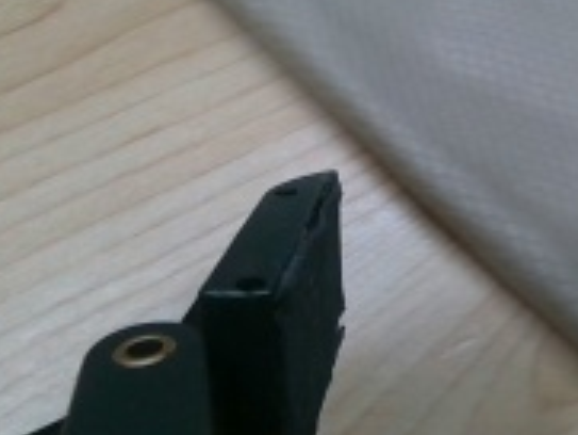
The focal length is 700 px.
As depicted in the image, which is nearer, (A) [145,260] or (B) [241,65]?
(A) [145,260]

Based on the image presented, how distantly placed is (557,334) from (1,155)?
4.39 inches

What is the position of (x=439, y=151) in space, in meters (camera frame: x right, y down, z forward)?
(0.030, -0.013, 0.137)

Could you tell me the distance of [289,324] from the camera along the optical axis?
7.4 cm

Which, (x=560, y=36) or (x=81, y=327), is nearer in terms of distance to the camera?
(x=81, y=327)

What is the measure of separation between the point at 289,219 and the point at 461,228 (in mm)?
53

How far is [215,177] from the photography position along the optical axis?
0.462 ft

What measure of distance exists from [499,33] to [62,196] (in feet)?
0.320

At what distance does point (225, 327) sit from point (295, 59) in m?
0.092

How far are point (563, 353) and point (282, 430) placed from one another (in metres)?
0.063

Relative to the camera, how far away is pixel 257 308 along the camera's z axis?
2.85 inches

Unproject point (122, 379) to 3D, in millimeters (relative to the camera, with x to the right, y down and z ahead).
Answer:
(-15, 15, 68)

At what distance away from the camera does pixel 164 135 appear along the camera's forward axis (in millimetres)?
147

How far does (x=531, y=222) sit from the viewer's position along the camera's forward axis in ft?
0.421

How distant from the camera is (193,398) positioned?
64mm

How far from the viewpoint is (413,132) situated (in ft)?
0.460

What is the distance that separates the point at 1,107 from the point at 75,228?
0.034 m

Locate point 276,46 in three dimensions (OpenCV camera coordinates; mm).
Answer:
(-2, -38, 155)

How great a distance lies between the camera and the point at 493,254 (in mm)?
126

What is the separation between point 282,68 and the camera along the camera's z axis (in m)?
0.153
